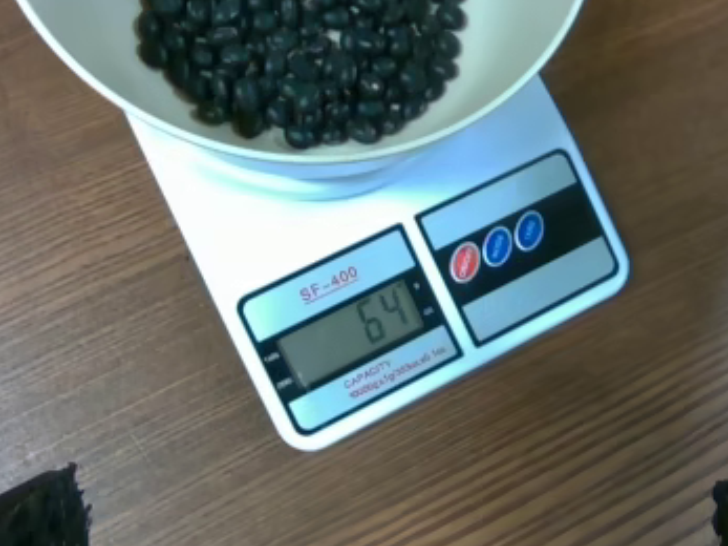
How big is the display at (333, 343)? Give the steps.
Real span ≈ 5.0 cm
Edges: (290, 365), (412, 304)
Apparent span = √((412 - 290)² + (365 - 304)²) = 136 px
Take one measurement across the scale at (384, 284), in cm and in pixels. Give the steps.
Real span ≈ 15.0 cm
Edges: (211, 291), (564, 124)
Apparent span = √((564 - 211)² + (291 - 124)²) = 391 px
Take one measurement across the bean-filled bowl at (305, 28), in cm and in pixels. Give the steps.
Real span ≈ 13.6 cm
Edges: (43, 35), (563, 35)
Apparent span = 563 - 43 = 520 px
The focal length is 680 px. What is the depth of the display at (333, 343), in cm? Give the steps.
Distance = focal length · real span / apparent span = 680 · 5.0 / 136 = 25.0 cm
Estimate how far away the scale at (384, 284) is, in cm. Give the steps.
Distance = focal length · real span / apparent span = 680 · 15.0 / 391 = 26.1 cm
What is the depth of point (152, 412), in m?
0.256
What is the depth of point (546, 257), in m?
0.267
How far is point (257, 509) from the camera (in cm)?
25.6
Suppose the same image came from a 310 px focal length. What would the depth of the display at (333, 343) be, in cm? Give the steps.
Distance = focal length · real span / apparent span = 310 · 5.0 / 136 = 11.4 cm
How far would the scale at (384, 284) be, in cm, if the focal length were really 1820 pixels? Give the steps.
Distance = focal length · real span / apparent span = 1820 · 15.0 / 391 = 69.8 cm
